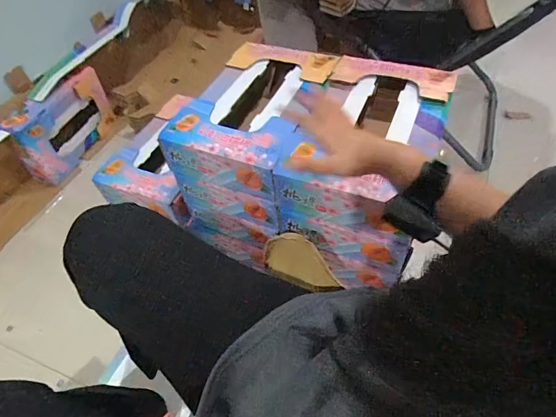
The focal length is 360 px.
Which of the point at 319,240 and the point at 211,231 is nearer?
the point at 319,240

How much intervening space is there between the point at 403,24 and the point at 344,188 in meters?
0.745

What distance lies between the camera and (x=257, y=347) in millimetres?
399

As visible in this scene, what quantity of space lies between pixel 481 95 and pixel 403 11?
2.180 ft

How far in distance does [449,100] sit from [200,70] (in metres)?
1.320

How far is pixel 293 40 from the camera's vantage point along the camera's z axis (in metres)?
1.184

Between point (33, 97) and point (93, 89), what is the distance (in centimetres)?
19.7

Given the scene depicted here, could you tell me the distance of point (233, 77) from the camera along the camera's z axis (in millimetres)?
868

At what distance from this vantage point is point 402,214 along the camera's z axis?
445mm

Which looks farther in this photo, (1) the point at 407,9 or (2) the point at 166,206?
(1) the point at 407,9

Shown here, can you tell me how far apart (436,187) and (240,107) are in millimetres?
623

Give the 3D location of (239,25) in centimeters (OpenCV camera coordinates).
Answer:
(-19.8, -93.6, 185.7)

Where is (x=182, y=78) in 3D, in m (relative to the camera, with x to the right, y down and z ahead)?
(-0.451, -0.612, 1.719)

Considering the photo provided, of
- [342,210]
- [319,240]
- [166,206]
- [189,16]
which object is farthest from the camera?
[189,16]

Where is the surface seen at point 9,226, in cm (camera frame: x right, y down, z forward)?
(-98.0, 6.7, 133.1)

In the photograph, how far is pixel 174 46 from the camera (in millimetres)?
1637

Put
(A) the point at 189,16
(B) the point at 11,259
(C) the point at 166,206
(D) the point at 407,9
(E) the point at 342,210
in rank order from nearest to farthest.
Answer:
(E) the point at 342,210 < (C) the point at 166,206 < (D) the point at 407,9 < (B) the point at 11,259 < (A) the point at 189,16

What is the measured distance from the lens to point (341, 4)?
2.819ft

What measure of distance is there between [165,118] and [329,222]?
67.5cm

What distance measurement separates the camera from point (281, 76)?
89.4 cm

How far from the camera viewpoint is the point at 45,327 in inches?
40.53

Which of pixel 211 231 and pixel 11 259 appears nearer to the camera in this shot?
pixel 211 231

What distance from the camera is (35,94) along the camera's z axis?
1.290m
